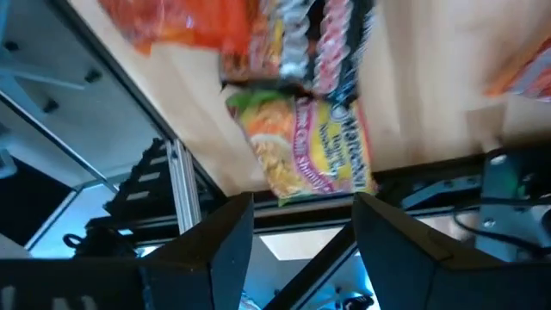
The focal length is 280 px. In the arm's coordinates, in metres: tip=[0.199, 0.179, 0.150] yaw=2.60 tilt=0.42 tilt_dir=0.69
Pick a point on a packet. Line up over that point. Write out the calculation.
Packet: pixel (311, 150)
Spot straight below the gripper: (320, 72)
Offset right in the image ≈ -0.002 m
Offset up in the image ≈ -0.075 m
Image right, in the arm's axes = (cos(yaw), sin(yaw)) = (cos(2.60), sin(2.60)) = (-0.857, 0.516)
Image up, in the arm's axes = (-sin(yaw), cos(yaw)) = (-0.516, -0.857)
Move = offset right × image right + offset up × image up = -0.002 × (-0.857, 0.516) + (-0.075) × (-0.516, -0.857) = (0.040, 0.063) m
New position = tip + move = (0.199, 0.179) + (0.040, 0.063) = (0.239, 0.242) m
Length of the move = √(0.040² + 0.063²) = 0.075 m
Lined up before the move (within 0.02 m)? 0.075 ≥ 0.02, so no
